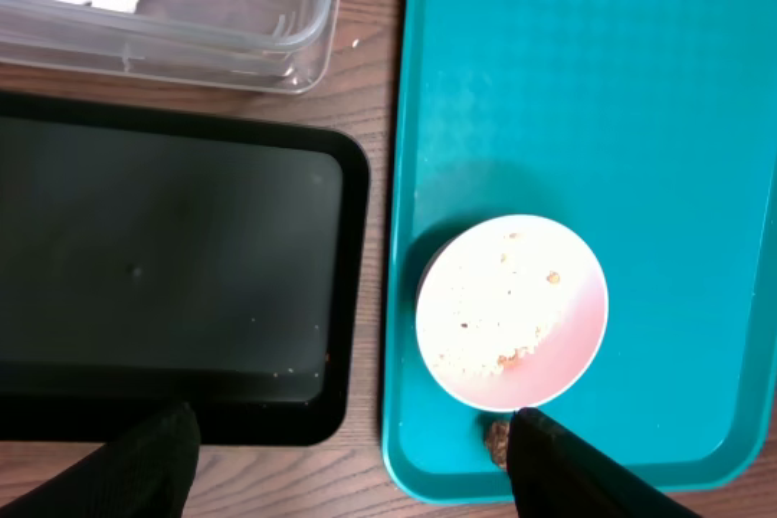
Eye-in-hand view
In the camera's view, shifting the gripper which way, left or right, would widen the sideways gap to the small brown food scrap near x=495, y=433? Answer: left
Which side of centre, left or right, is the only one the part of the black tray near x=128, y=261 is present in? Answer: left
With the camera turning leftward, would whatever is at the centre of the current view leave the shot later or earlier than the teal tray near x=607, y=115? Answer: later
